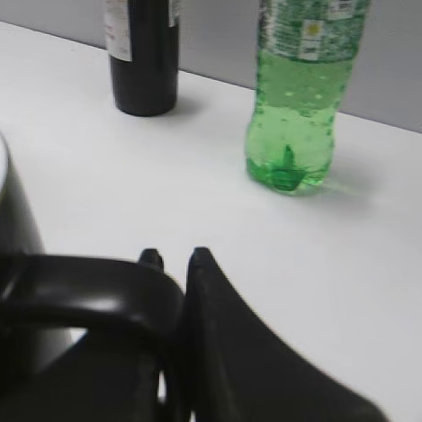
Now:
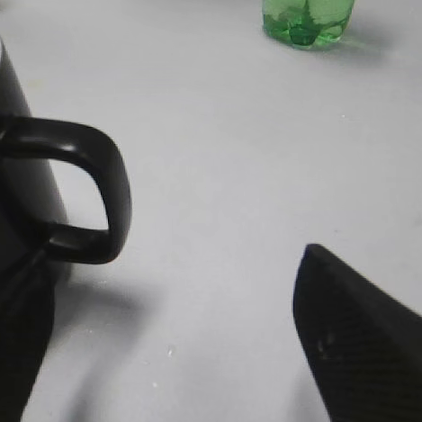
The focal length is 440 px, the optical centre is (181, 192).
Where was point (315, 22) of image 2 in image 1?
[296, 168]
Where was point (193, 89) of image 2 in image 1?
[174, 242]
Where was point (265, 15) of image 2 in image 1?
[249, 160]
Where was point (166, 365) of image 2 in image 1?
out of view
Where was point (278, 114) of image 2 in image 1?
[261, 275]
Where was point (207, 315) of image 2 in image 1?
out of view
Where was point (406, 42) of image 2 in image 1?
[388, 185]
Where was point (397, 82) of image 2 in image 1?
[381, 234]
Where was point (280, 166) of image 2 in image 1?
hidden
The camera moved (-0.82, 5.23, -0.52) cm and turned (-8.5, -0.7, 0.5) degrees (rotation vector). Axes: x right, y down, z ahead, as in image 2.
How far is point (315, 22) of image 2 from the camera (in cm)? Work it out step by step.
In image 1: (296, 168)
Lens distortion: small
With the camera's turn undone = (296, 168) rotated by (8.5, 0.7, -0.5) degrees = (304, 100)
Disparity in y = 100 - 22 = 78 px
Pixels from centre = 100 - 192 = -92 px
Depth = (focal length * move down - pixels from centre * move ahead) / disparity = (440 * 5.23 - (-92) * (-0.52)) / 78 = (2301.2 - 47.84) / 78 = 2253.36 / 78 = 28.9 cm
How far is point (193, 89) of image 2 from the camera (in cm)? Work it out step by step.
In image 1: (174, 242)
Lens distortion: small
With the camera's turn undone = (174, 242) rotated by (8.5, 0.7, -0.5) degrees = (180, 177)
Disparity in y = 177 - 89 = 88 px
Pixels from centre = 177 - 192 = -15 px
Depth = (focal length * move down - pixels from centre * move ahead) / disparity = (440 * 5.23 - (-15) * (-0.52)) / 88 = (2301.2 - 7.8) / 88 = 2293.4 / 88 = 26.1 cm
